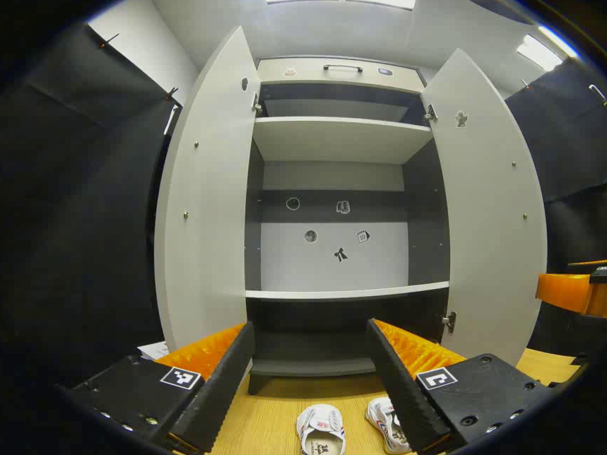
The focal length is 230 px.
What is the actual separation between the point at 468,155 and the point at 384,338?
47.6cm

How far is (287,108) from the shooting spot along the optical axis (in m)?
0.766

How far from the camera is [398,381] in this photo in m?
0.077

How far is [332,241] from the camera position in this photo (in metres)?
0.783

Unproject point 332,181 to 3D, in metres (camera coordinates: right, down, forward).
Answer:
(0.103, -0.190, 0.795)

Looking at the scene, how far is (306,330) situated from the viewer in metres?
0.728

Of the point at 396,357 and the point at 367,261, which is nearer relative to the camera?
the point at 396,357

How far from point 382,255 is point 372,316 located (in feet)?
0.835

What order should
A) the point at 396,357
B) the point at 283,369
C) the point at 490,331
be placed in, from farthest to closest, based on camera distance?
1. the point at 283,369
2. the point at 490,331
3. the point at 396,357

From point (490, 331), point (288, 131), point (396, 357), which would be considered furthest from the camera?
point (288, 131)

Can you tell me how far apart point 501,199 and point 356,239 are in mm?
531

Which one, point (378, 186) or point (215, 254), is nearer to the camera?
point (215, 254)

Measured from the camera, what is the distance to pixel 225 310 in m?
0.365

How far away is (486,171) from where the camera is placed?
32.0 centimetres

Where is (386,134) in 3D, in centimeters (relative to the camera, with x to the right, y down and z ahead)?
(24.5, -31.9, 59.5)

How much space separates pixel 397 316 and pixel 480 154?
665mm

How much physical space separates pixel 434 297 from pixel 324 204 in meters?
0.503

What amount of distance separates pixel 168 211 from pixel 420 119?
75.0 centimetres

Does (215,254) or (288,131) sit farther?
(288,131)

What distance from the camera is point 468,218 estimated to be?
39.6cm

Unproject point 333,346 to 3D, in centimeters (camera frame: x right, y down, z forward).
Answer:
(8.3, 40.6, 58.7)

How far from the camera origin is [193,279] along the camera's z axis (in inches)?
10.86

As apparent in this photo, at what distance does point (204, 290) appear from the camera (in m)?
0.303
